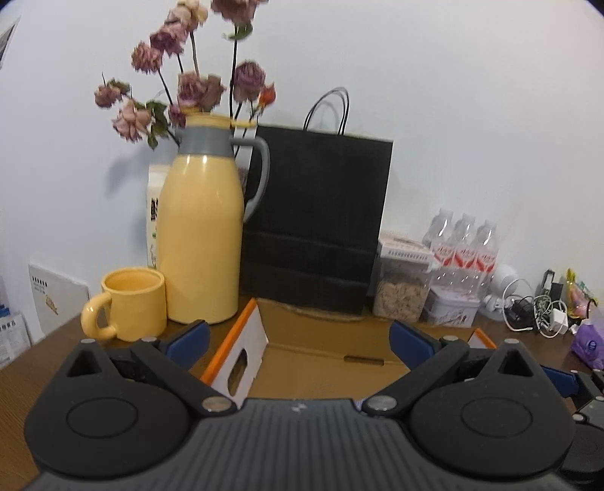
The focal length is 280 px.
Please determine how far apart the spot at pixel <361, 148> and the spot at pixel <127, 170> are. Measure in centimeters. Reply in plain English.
The distance of the spot at pixel <361, 148> from the spot at pixel <127, 170> is about 59.1 cm.
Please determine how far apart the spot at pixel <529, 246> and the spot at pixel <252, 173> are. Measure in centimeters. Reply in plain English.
The distance of the spot at pixel <529, 246> from the spot at pixel <252, 173> is about 71.1 cm.
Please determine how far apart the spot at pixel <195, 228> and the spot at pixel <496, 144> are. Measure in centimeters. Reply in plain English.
The distance of the spot at pixel <195, 228> from the spot at pixel <496, 144> is about 67.5 cm.
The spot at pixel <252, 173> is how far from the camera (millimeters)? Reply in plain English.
The spot at pixel <252, 173> has a depth from the camera of 499 mm.
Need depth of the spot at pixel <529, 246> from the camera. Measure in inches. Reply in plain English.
The z-distance from the camera to the spot at pixel <529, 246> is 22.3 in.
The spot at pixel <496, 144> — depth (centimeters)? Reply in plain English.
From the viewpoint of this photo, the spot at pixel <496, 144> is 51.9 cm away.
